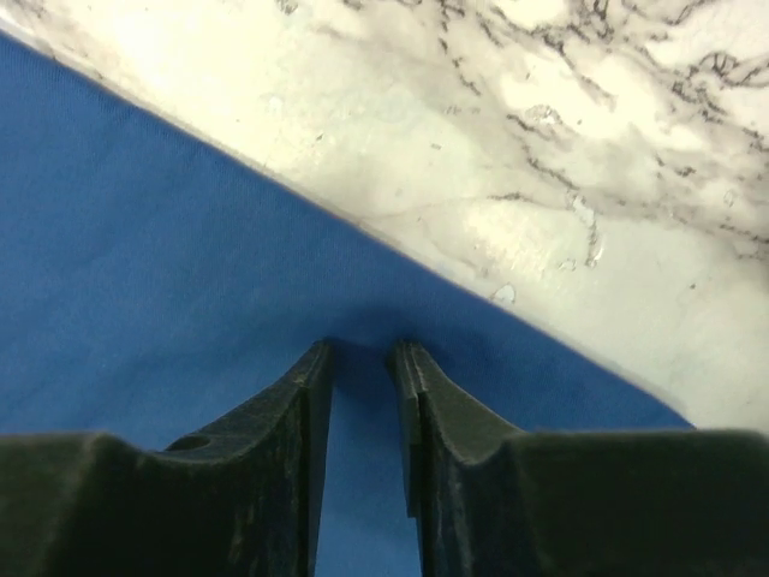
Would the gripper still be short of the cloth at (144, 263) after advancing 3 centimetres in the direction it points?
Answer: No.
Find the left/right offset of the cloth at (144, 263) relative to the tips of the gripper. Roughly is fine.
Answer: Left by 7 centimetres.
